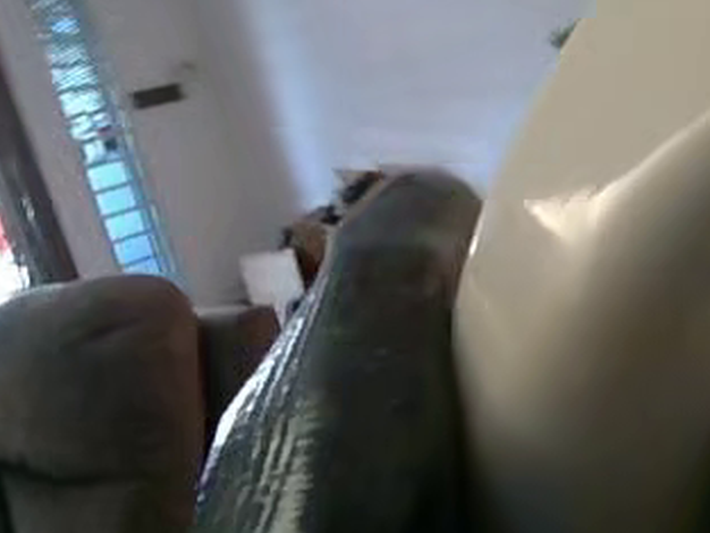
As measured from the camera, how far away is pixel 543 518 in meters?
0.06

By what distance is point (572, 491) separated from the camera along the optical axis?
0.06 m

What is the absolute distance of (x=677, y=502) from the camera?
2.34 inches

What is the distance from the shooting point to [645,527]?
0.200 ft

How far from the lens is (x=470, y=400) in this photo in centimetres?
6.5

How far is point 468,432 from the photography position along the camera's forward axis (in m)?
0.07

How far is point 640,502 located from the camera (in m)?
0.06
